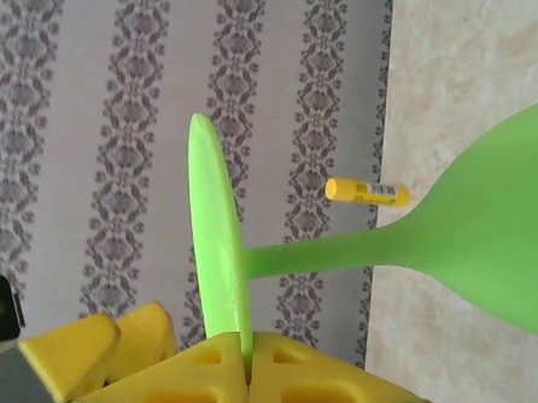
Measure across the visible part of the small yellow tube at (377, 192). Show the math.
True size ≈ 11.1 cm
Edge pixels: (325, 188), (411, 196)
Size in pixels = √((411 - 325)² + (196 - 188)²) = 86 px
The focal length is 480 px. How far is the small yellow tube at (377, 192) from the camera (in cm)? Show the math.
Distance from the camera = focal length · true size / size in pixels = 480 · 11.1 / 86 = 62.0 cm
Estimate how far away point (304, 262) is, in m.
0.117
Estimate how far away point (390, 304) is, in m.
0.597
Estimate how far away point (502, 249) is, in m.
0.114
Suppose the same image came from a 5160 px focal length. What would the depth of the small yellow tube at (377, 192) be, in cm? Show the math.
Distance from the camera = focal length · true size / size in pixels = 5160 · 11.1 / 86 = 666.0 cm
